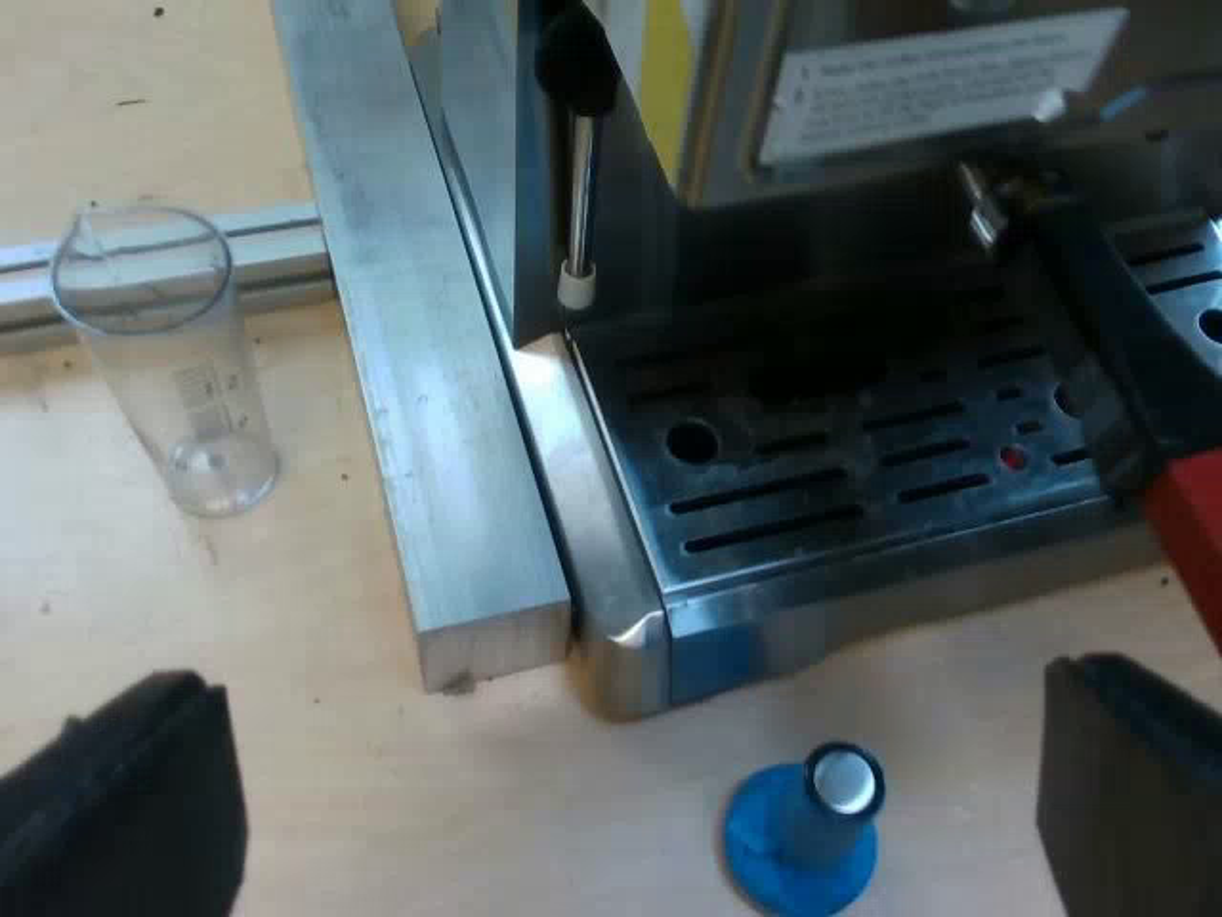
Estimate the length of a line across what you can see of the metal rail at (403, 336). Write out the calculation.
Actual size ≈ 5.1 cm
Edge pixels: (352, 348), (488, 317)
Size in the image = √((488 − 352)² + (348 − 317)²) = 139 px
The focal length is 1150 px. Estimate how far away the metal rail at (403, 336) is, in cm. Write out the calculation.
Distance = focal length × actual size / size in the image = 1150 × 5.1 / 139 = 42.2 cm
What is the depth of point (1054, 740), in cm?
11.9
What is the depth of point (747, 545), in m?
0.387
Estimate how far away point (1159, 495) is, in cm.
24.9
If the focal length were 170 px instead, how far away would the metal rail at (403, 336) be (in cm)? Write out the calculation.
Distance = focal length × actual size / size in the image = 170 × 5.1 / 139 = 6.2 cm
